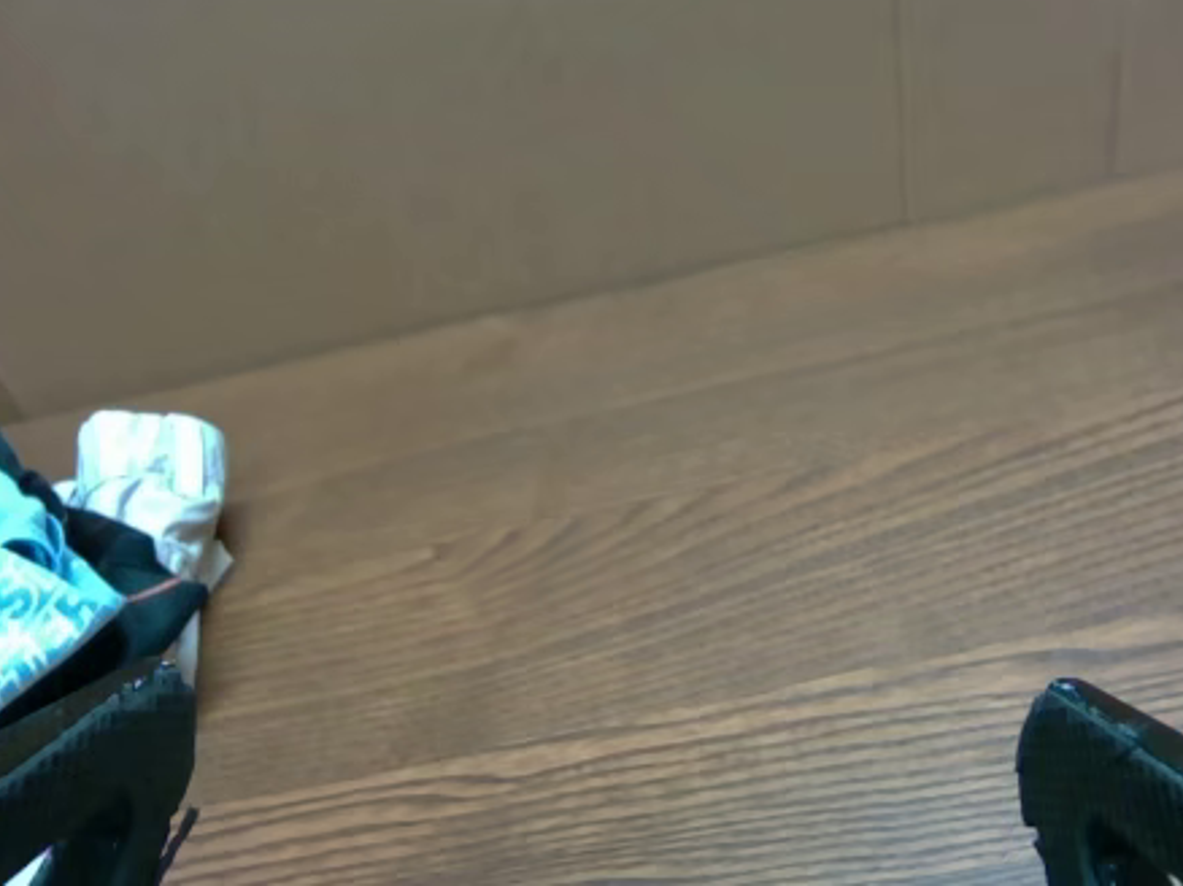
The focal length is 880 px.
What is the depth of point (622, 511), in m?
0.400
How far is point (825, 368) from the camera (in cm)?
47.0
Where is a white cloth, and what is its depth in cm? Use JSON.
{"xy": [155, 455], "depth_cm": 39.9}
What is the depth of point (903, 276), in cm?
54.3
